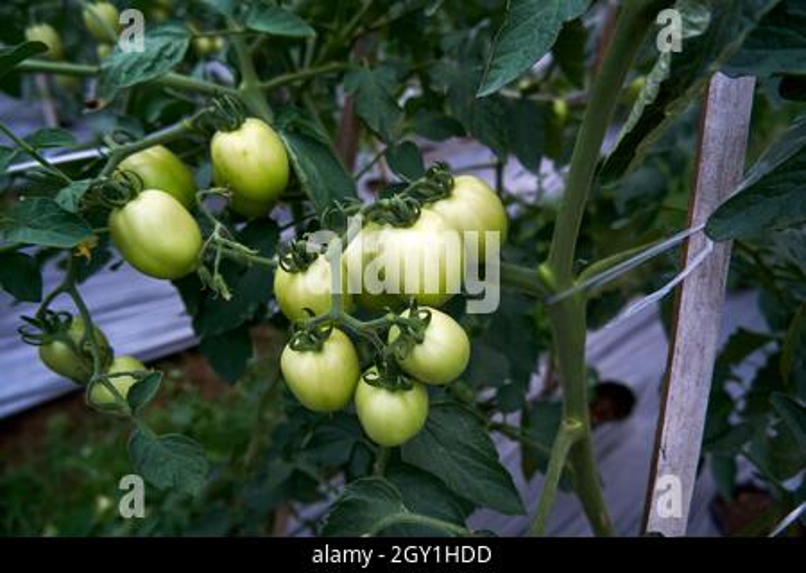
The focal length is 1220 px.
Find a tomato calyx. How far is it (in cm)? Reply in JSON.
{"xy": [409, 330], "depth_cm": 63.0}
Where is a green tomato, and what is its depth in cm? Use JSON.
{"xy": [407, 260], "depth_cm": 63.2}
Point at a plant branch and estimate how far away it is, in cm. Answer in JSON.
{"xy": [301, 76], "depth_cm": 82.2}
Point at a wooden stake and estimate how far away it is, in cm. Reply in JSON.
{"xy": [697, 310], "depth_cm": 69.2}
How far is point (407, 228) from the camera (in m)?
0.642
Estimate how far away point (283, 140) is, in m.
0.731
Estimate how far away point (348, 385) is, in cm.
65.7
